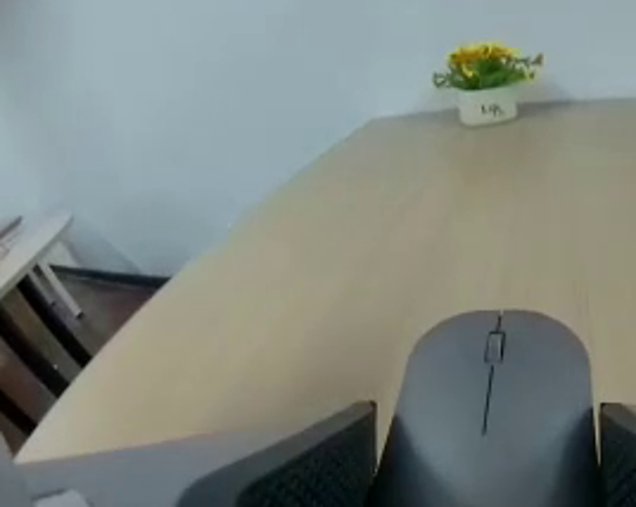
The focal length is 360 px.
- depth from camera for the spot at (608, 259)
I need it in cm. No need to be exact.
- Close to 25 centimeters.
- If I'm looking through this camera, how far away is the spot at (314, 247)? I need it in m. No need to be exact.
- 0.48 meters or so.
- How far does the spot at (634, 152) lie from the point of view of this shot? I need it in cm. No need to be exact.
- I'd say 37 centimeters.
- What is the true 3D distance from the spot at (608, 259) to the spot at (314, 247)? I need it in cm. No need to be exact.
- Approximately 35 centimeters.
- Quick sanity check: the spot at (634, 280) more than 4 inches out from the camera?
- yes
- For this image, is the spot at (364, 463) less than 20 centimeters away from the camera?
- yes
